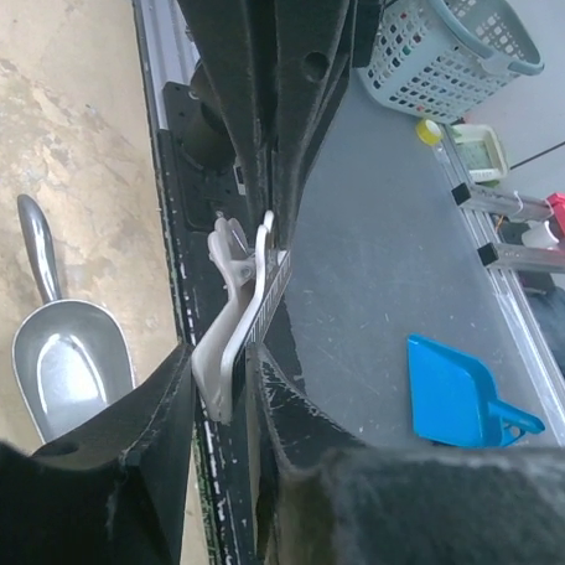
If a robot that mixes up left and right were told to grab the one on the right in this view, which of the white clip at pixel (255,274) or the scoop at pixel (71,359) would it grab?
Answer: the scoop
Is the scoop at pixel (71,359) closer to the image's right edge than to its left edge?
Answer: no
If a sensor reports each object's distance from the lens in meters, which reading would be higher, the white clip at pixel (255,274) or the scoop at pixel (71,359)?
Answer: the scoop
